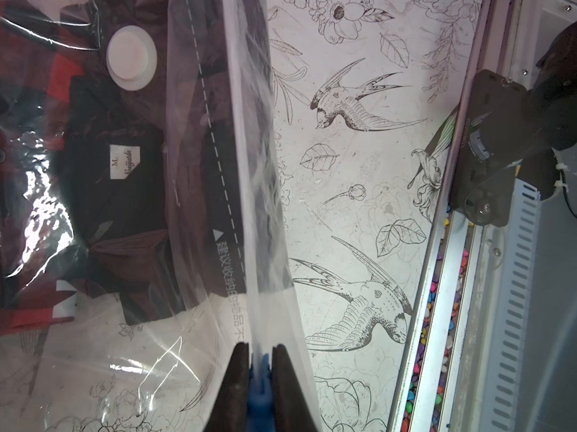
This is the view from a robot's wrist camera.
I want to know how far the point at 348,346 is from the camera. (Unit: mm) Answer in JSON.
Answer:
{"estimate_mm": 281}
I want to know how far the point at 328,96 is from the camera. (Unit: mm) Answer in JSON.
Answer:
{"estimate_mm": 337}
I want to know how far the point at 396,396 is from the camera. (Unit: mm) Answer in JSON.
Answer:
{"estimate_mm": 281}
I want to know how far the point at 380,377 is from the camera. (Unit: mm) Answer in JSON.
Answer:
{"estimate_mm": 281}
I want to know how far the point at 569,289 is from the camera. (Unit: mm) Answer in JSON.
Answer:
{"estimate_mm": 346}
